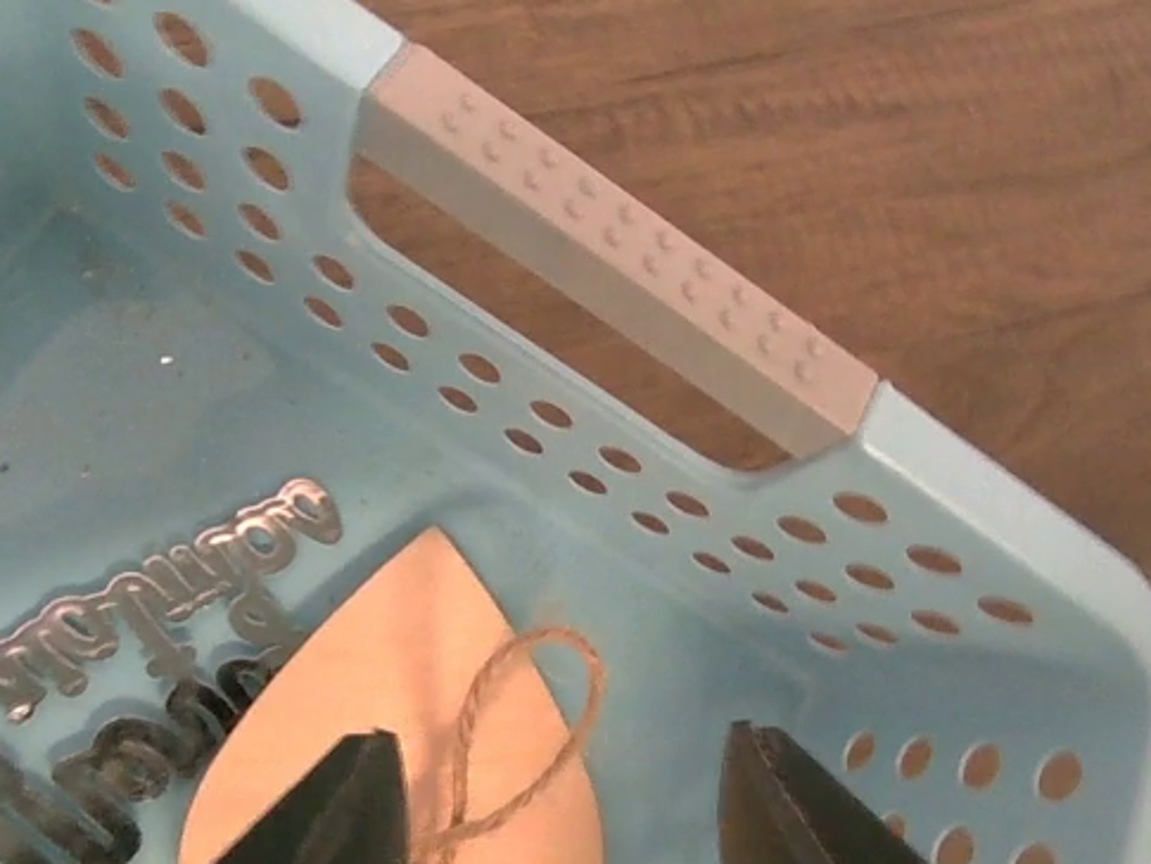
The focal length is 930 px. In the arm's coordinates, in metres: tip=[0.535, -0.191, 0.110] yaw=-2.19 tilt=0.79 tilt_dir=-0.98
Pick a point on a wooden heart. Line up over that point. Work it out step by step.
Wooden heart: pixel (399, 651)
Spot straight below the gripper: (415, 762)
Offset right in the picture ≈ -0.004 m
Offset up in the picture ≈ 0.021 m
Picture right, in the arm's axes = (cos(yaw), sin(yaw)) = (cos(-2.19), sin(-2.19)) = (-0.580, -0.814)
Picture up, in the arm's axes = (-sin(yaw), cos(yaw)) = (0.814, -0.580)
Move = offset right × picture right + offset up × picture up = -0.004 × (-0.580, -0.814) + 0.021 × (0.814, -0.580) = (0.019, -0.009) m
Goal = tip + move = (0.535, -0.191) + (0.019, -0.009) = (0.554, -0.200) m
Distance to move = √(0.019² + (-0.009)²) = 0.021 m
Lined up before the move (within 0.02 m)? 0.021 ≥ 0.02, so no
